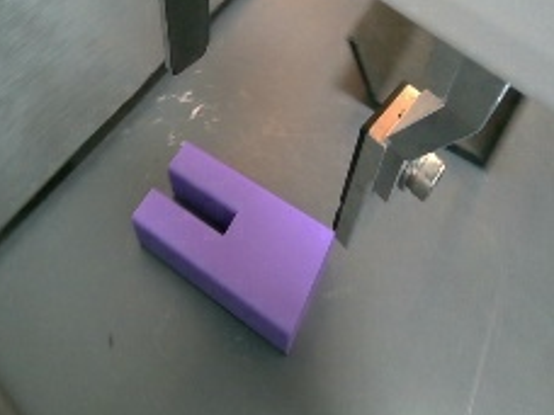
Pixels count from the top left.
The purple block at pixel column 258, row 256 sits 19.8 cm from the camera.
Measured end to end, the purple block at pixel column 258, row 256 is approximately 9.9 cm.
